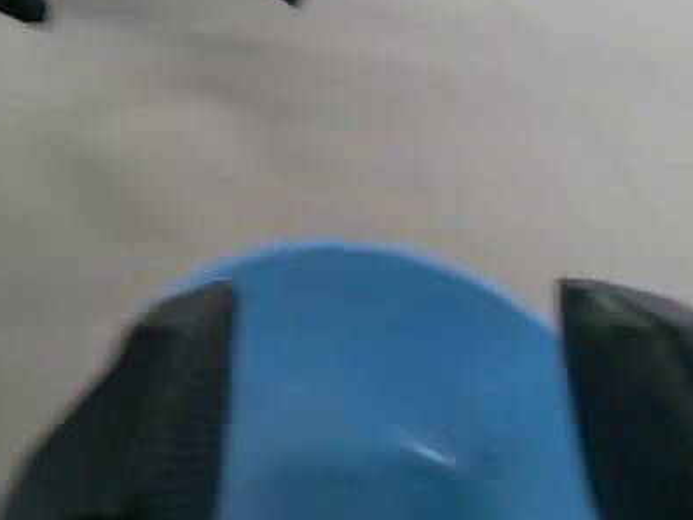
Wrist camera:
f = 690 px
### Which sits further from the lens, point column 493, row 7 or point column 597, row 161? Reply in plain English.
Ranking point column 597, row 161 and point column 493, row 7 by depth, the farther comes out as point column 493, row 7.

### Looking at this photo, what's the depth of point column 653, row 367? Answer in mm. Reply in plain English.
Along the camera's viewing axis, point column 653, row 367 is 75 mm out.

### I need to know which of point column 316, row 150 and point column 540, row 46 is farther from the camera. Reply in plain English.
For point column 316, row 150 versus point column 540, row 46, the deeper object is point column 540, row 46.

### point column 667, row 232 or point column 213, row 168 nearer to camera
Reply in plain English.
For point column 667, row 232 versus point column 213, row 168, closer to the camera is point column 213, row 168.

